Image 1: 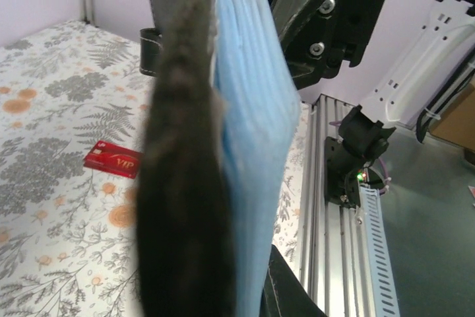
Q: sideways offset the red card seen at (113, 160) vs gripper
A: Left by 21.6 centimetres
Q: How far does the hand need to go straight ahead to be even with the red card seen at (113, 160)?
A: 35.8 centimetres
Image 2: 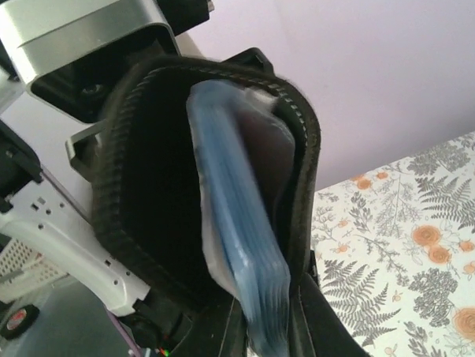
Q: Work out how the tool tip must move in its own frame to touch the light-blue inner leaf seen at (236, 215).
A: Left by 0.8 centimetres, up by 2.9 centimetres, back by 0.5 centimetres
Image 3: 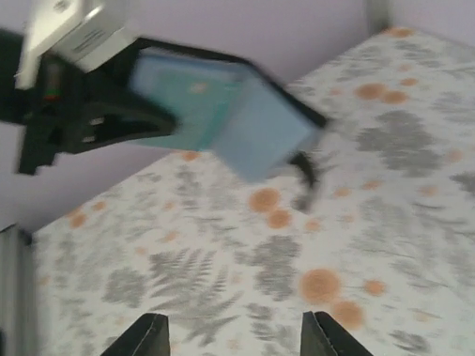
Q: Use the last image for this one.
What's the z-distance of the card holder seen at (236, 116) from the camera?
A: 29.3 centimetres
